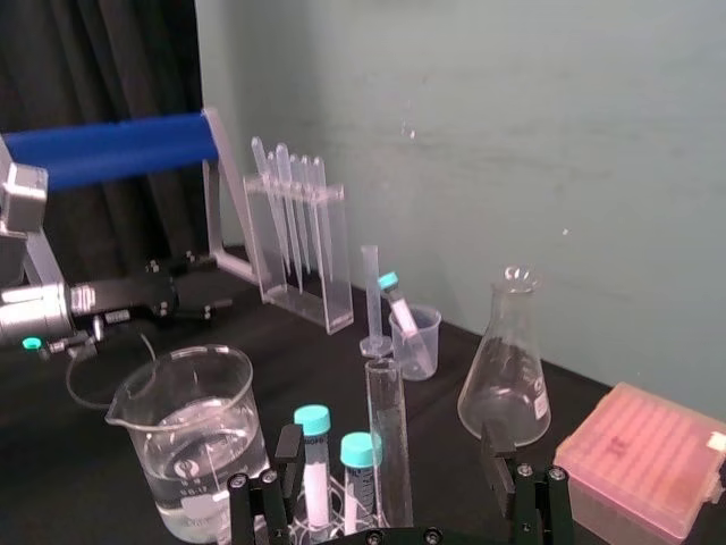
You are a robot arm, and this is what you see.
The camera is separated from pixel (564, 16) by 0.591 meters.
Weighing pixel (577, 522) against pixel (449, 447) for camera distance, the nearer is pixel (577, 522).
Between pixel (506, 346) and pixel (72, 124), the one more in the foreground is pixel (506, 346).
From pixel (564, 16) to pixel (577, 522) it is 0.602 meters.
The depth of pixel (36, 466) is 0.429 meters.
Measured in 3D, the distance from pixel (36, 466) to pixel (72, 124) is 0.785 meters.
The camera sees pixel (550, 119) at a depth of 0.648 meters.
